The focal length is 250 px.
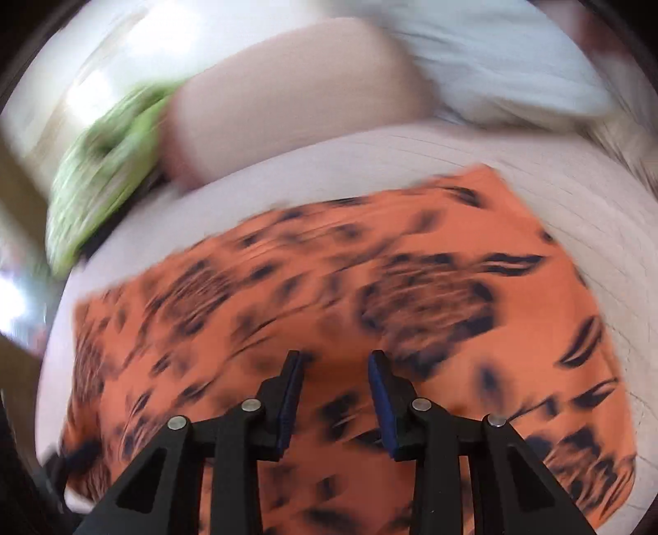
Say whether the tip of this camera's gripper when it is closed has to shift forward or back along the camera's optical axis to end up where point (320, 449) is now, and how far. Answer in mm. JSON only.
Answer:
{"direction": "back", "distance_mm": 28}

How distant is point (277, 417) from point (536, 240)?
0.534 feet

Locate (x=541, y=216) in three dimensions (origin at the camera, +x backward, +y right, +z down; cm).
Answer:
(-13.6, 15.6, -5.4)

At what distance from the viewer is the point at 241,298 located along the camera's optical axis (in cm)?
16.7

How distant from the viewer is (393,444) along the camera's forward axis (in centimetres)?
6.6

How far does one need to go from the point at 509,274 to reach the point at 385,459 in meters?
0.109

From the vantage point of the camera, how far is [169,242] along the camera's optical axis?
28.6cm

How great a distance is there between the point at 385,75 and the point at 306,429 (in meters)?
0.401

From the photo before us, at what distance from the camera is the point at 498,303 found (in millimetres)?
106

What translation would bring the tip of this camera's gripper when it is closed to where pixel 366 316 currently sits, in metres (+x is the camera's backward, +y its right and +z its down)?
(0.000, 0.016, -0.023)

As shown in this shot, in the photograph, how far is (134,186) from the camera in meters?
0.347

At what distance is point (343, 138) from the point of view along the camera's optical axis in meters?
0.300

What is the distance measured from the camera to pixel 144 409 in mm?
138

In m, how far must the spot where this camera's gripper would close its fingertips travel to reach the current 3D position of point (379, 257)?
0.064

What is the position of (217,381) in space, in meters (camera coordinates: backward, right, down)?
(-0.136, -0.071, 0.057)

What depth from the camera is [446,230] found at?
5.53 inches

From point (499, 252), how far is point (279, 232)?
0.510ft

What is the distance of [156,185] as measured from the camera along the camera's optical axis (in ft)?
1.370

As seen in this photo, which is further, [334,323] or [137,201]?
[137,201]

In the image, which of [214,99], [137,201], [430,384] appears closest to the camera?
[430,384]

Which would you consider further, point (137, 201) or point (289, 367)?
point (137, 201)

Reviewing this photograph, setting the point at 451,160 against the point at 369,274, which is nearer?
the point at 369,274

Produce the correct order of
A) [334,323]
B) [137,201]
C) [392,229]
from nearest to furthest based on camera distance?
[334,323], [392,229], [137,201]

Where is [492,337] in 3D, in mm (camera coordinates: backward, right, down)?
(-100, 75, 23)

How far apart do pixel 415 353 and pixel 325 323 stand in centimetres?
5.0

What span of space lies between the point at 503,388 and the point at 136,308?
1.004 ft

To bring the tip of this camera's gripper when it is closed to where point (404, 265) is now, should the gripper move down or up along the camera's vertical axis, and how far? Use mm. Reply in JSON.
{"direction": "up", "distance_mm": 50}
